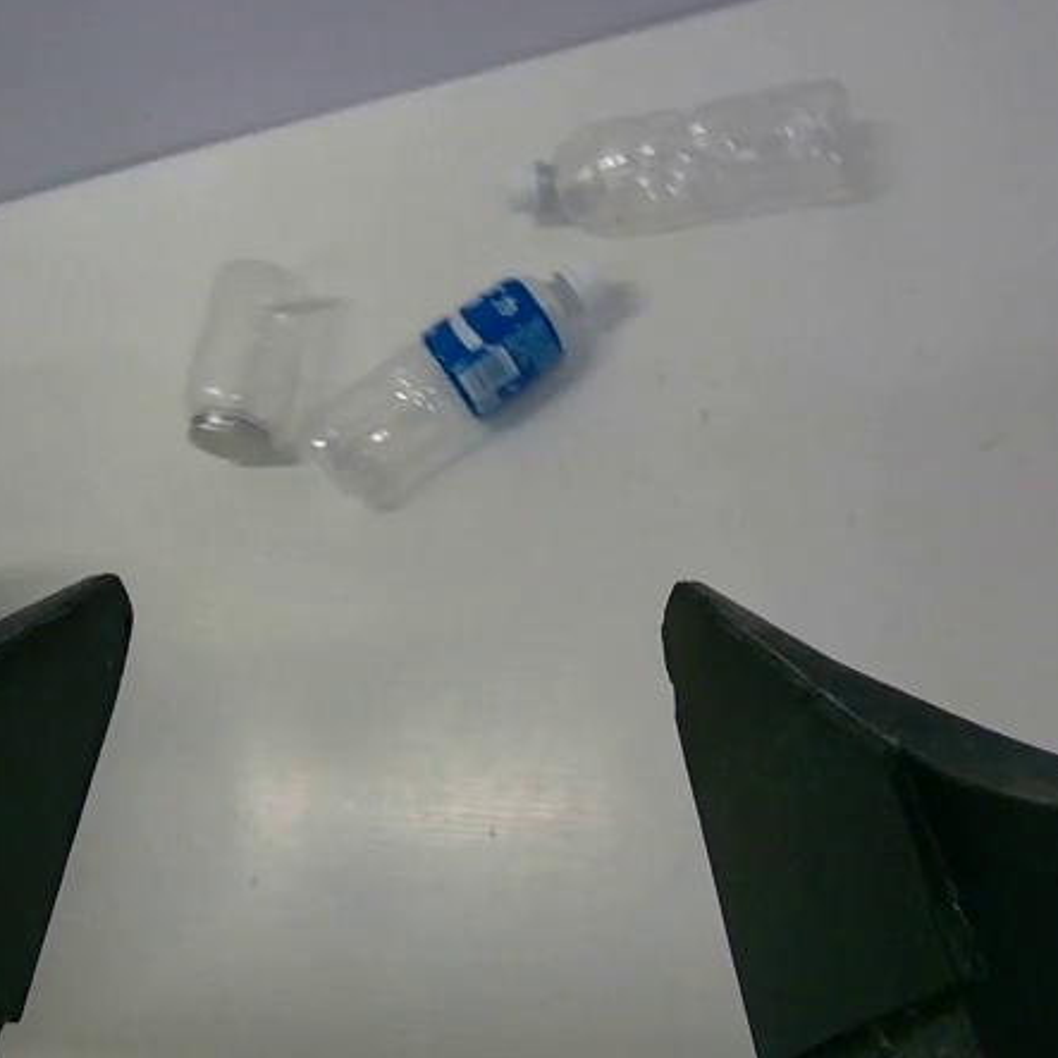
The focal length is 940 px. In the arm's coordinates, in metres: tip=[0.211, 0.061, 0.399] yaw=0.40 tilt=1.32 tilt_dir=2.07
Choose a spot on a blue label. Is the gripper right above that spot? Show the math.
Blue label: pixel (495, 347)
Where the gripper would land: (697, 817)
Error right in the picture ~ -0.076 m
Error up in the picture ~ 0.254 m
Picture right, in the arm's axes = (cos(yaw), sin(yaw)) = (cos(0.40), sin(0.40)) = (0.921, 0.389)
Picture up, in the arm's axes = (-sin(yaw), cos(yaw)) = (-0.389, 0.921)
Move = error right * picture right + error up * picture up = -0.076 * (0.921, 0.389) + 0.254 * (-0.389, 0.921) = (-0.169, 0.204) m
New position = tip + move = (0.211, 0.061) + (-0.169, 0.204) = (0.042, 0.265) m
Distance to move = sqrt((-0.169)**2 + 0.204**2) = 0.265 m
Lined up (within 0.02 m)? 0.265 >= 0.02, so no
